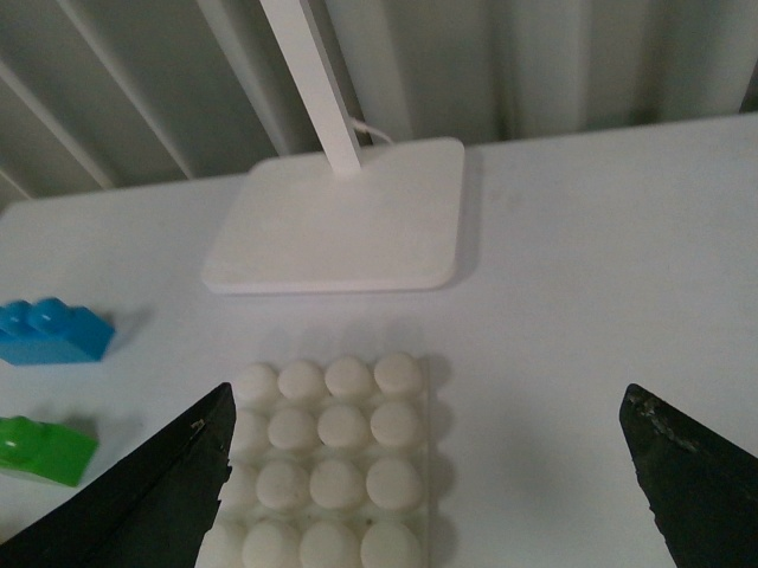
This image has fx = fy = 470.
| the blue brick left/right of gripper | Left |
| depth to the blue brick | 0.36 m |
